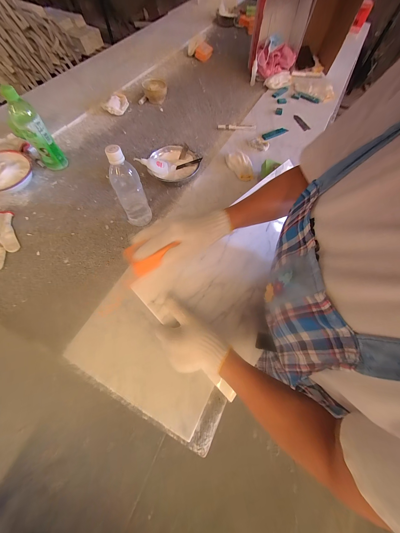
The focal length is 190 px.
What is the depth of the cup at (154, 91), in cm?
80.2
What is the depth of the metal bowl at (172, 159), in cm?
62.0
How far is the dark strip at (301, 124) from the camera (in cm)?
77.8
